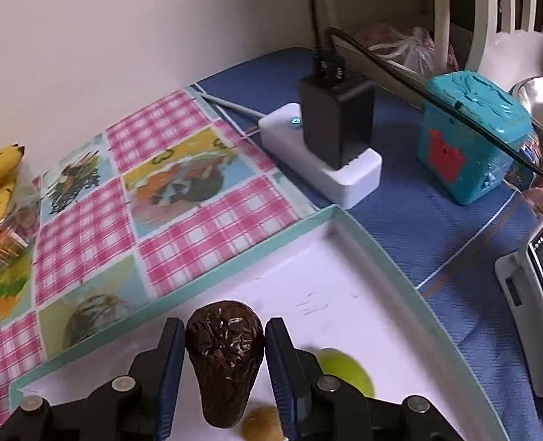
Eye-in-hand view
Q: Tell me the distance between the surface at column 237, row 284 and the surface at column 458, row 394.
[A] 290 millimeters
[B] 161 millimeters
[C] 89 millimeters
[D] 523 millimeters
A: [B] 161 millimeters
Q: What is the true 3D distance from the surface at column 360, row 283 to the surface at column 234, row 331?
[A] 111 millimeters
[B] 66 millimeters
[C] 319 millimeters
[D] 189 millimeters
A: [A] 111 millimeters
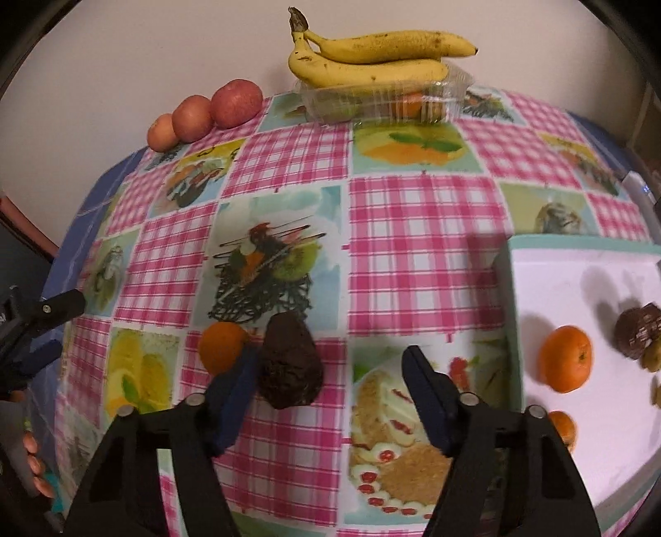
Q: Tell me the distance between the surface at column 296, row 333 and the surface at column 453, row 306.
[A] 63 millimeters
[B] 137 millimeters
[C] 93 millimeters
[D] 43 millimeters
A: [C] 93 millimeters
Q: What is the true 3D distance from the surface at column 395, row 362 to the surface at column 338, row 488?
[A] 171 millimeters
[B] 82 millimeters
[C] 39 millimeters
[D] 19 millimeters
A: [B] 82 millimeters
